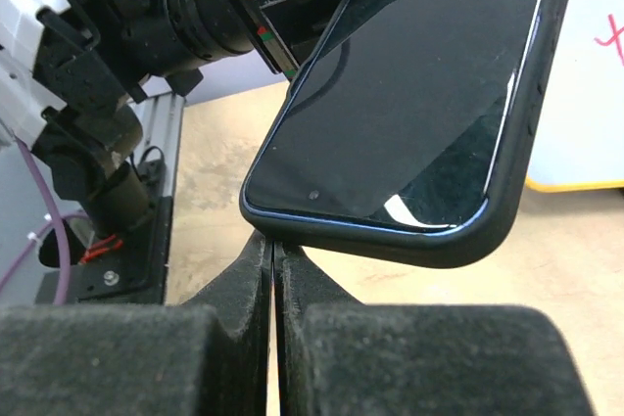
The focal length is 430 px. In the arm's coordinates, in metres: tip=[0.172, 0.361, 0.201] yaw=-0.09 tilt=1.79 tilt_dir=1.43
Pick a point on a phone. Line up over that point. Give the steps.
Phone: at (386, 176)
Going straight down, the gripper lands at: (272, 231)
Error right in the picture ≈ 0.037 m
Error up in the picture ≈ -0.029 m (measured in the arm's xy plane; from this camera angle, the point appears above the landing spot)
Picture right, in the arm's axes = (cos(yaw), sin(yaw)) = (cos(-0.09), sin(-0.09)) = (0.996, -0.090)
Picture up, in the arm's axes = (-sin(yaw), cos(yaw)) = (0.090, 0.996)
Move = error right · picture right + error up · picture up = 0.037 · (0.996, -0.090) + (-0.029) · (0.090, 0.996) = (0.034, -0.032) m
New position = tip + move = (0.172, 0.361) + (0.034, -0.032) = (0.206, 0.329) m
Distance to move = √(0.034² + (-0.032)²) = 0.047 m
Lined up before the move (within 0.02 m)? 0.047 ≥ 0.02, so no
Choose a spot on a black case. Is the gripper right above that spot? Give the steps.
Black case: at (452, 250)
Going straight down, the gripper lands at: (272, 231)
Error right in the picture ≈ 0.045 m
Error up in the picture ≈ -0.050 m
Picture right, in the arm's axes = (cos(yaw), sin(yaw)) = (cos(-0.09), sin(-0.09)) = (0.996, -0.090)
Picture up, in the arm's axes = (-sin(yaw), cos(yaw)) = (0.090, 0.996)
Move = error right · picture right + error up · picture up = 0.045 · (0.996, -0.090) + (-0.050) · (0.090, 0.996) = (0.040, -0.054) m
New position = tip + move = (0.172, 0.361) + (0.040, -0.054) = (0.212, 0.307) m
Distance to move = √(0.040² + (-0.054)²) = 0.067 m
Lined up (within 0.02 m)? 0.067 ≥ 0.02, so no
